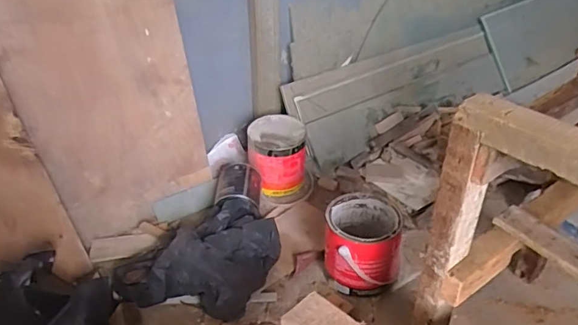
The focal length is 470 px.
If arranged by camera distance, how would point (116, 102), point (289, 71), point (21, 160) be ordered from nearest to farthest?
1. point (21, 160)
2. point (116, 102)
3. point (289, 71)

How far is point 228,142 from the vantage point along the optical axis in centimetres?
131.0

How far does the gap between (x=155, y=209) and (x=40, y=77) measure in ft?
1.32

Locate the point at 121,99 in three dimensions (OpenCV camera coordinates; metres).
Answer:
(-0.359, -0.136, 0.997)

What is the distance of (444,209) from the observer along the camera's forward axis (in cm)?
62.4

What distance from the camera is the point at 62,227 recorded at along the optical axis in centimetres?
94.9

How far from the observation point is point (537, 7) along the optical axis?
5.868ft

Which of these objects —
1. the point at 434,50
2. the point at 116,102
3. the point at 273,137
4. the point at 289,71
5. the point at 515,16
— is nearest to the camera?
the point at 116,102

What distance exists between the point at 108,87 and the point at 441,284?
74.2 cm

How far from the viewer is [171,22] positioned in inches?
41.12

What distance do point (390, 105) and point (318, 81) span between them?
0.25 metres

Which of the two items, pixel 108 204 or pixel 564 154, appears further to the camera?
pixel 108 204

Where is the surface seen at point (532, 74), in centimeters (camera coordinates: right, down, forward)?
(90.5, -32.8, 175.5)

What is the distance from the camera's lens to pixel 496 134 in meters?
0.52

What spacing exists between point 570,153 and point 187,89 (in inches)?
33.25

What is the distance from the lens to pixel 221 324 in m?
0.88

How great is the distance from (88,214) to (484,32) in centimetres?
142.8

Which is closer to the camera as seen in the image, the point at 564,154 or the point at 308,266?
the point at 564,154

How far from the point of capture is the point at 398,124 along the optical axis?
142.0cm

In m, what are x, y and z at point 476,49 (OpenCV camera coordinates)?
(0.656, -0.397, 1.650)

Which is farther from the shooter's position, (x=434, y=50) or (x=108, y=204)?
(x=434, y=50)

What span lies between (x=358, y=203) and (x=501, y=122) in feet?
1.68

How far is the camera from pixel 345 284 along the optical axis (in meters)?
0.94
